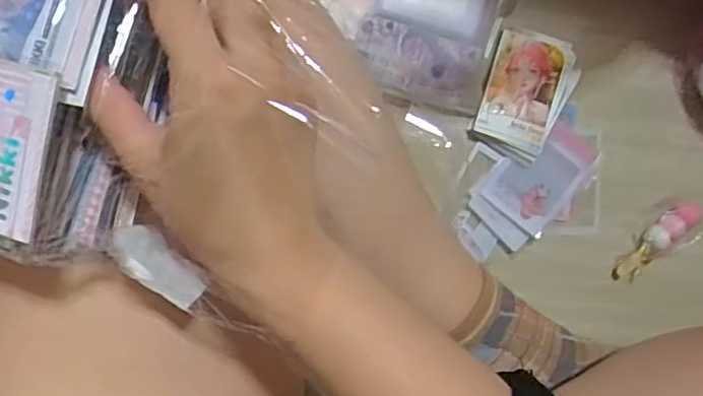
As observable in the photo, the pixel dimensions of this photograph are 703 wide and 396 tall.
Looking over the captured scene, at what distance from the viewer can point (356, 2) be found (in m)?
0.429

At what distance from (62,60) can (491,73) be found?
0.320 metres

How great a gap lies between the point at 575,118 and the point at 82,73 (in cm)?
37.4

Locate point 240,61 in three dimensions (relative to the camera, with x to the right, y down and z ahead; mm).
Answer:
(-42, -52, 233)

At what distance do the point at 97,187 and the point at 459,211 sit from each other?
28.2 cm

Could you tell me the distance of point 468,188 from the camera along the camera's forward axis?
48.1 centimetres

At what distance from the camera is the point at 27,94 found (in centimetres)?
23.3

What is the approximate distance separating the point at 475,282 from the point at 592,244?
0.144m

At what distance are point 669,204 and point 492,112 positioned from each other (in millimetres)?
169

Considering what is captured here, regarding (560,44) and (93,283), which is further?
(560,44)

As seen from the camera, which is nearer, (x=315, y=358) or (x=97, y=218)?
(x=315, y=358)

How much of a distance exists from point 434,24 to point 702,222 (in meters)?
0.280

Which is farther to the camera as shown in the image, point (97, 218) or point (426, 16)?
point (426, 16)

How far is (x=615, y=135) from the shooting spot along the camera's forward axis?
0.502 metres

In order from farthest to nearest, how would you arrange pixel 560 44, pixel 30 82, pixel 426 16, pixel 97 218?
pixel 560 44
pixel 426 16
pixel 97 218
pixel 30 82

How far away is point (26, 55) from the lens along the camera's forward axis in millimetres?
244

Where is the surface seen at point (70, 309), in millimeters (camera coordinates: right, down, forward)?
(-141, 56, 309)

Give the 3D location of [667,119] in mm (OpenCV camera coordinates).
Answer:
(257, -64, 501)

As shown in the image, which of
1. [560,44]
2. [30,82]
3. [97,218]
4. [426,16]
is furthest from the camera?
[560,44]

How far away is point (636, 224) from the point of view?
508 millimetres

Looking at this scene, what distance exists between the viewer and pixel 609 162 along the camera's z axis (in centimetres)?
50.5

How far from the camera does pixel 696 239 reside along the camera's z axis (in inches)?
19.83

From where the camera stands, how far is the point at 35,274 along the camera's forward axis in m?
0.307
